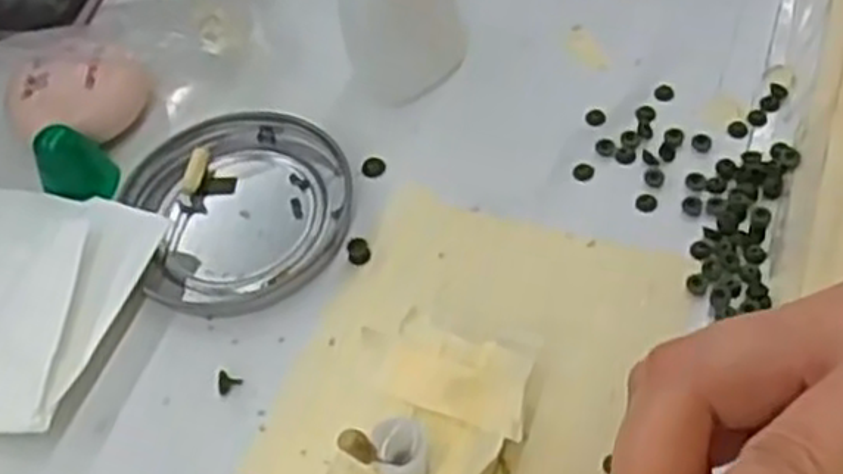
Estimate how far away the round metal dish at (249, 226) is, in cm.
35.1
